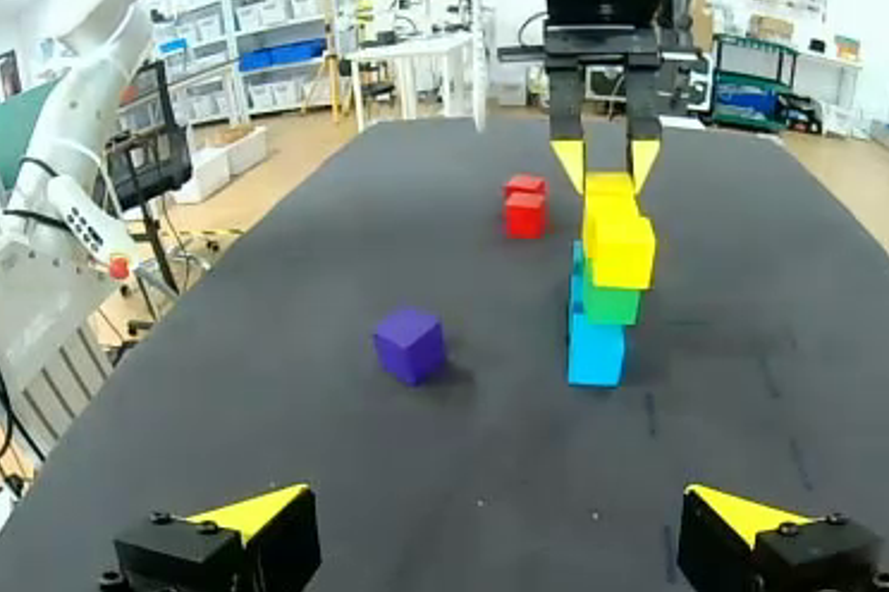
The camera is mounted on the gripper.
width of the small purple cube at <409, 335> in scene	4.3 cm
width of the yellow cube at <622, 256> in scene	3.5 cm
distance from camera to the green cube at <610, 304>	27.1 cm
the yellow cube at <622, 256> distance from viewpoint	25.6 cm
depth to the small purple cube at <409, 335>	28.4 cm
